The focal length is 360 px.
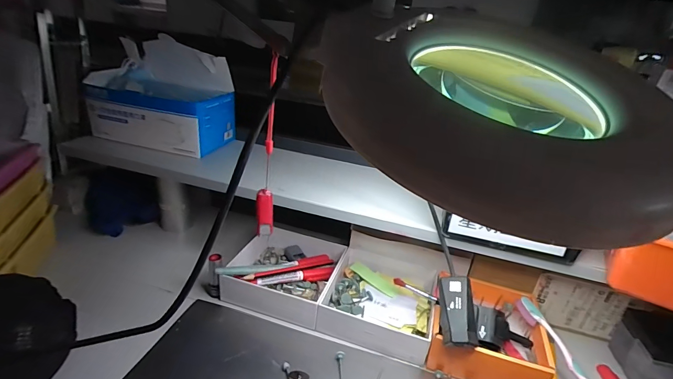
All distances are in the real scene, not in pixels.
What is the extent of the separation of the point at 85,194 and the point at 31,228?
0.20 meters

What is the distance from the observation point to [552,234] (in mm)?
153

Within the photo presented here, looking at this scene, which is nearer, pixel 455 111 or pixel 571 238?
pixel 571 238

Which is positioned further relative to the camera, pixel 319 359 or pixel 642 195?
pixel 319 359

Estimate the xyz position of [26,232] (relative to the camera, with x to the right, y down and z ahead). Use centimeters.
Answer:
(-40.1, 5.6, 46.7)

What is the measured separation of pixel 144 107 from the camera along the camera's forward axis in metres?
0.50

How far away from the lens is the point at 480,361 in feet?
1.25

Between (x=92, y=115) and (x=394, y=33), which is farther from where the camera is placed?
(x=92, y=115)

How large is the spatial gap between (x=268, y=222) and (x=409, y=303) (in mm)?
218

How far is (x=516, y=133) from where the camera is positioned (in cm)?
17.4

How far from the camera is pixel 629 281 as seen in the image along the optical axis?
0.32 m

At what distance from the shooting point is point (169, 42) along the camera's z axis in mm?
533

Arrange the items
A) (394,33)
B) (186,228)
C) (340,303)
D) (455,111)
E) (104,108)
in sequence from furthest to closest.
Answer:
(186,228)
(104,108)
(340,303)
(394,33)
(455,111)

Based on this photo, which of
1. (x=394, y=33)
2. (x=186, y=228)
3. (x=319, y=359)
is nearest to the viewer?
(x=394, y=33)

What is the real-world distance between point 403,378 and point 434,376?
35 mm

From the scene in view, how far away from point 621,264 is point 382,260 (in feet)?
0.93

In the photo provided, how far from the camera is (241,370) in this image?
382 millimetres

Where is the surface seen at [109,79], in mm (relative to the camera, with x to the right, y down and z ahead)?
(-352, -171, 561)

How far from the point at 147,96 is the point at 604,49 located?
1828 mm

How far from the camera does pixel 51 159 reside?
0.53m

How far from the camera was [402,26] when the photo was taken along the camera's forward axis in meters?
0.25

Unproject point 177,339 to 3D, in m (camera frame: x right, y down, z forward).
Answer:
(-0.184, 0.174, 0.418)

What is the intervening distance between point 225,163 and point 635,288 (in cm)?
55.8
